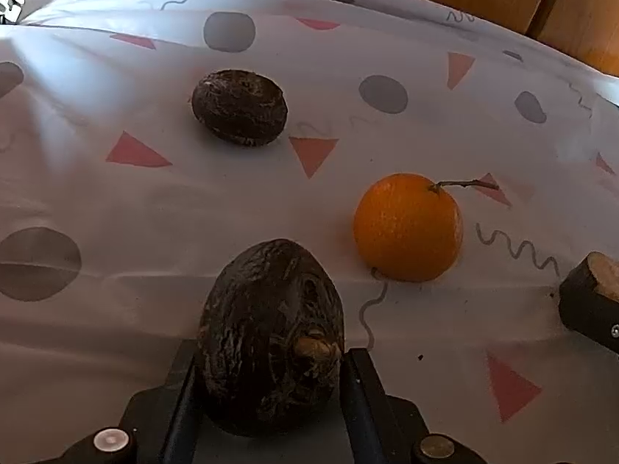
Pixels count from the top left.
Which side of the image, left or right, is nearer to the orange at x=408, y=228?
right
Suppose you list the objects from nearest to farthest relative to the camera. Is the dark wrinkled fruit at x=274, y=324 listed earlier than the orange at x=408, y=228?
yes
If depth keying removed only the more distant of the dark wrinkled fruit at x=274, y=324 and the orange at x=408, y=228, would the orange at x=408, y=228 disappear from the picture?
yes
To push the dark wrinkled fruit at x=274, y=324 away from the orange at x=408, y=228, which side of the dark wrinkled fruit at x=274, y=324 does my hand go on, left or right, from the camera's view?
right
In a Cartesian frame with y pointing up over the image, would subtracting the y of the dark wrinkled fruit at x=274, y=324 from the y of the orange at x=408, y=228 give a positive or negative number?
positive
